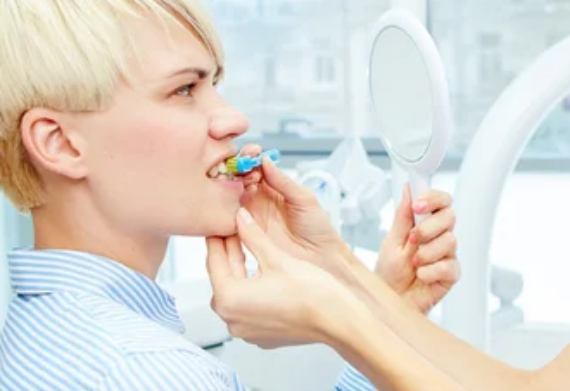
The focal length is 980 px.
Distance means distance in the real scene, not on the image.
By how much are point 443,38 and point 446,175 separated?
691 mm

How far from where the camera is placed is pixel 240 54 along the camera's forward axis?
4.17 metres

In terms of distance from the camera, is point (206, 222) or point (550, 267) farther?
point (550, 267)

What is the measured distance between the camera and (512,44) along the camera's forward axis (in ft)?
13.8

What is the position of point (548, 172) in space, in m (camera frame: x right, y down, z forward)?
(1.14, -0.10, 4.23)

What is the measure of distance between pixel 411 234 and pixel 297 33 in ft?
9.67

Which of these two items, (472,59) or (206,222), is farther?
(472,59)

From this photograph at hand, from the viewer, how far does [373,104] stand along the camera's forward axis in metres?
1.35

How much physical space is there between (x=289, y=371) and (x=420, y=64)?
0.94 m

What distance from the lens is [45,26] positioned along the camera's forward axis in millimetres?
960

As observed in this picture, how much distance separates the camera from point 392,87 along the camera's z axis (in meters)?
1.32

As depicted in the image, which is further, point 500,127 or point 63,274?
point 500,127

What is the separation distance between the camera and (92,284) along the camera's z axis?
97cm

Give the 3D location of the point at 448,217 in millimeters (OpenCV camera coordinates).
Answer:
(206, 27, 1239)

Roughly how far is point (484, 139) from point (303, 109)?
2653mm

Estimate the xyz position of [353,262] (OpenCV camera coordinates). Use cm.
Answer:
(9, 9, 129)

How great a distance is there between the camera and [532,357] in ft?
8.11

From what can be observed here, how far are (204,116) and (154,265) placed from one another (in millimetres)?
177

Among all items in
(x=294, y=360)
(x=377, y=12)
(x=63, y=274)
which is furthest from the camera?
(x=377, y=12)

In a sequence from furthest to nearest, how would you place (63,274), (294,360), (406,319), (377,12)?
(377,12)
(294,360)
(406,319)
(63,274)

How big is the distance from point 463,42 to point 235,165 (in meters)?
3.36

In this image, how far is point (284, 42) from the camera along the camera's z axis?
13.5 ft

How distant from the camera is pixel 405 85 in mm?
1290
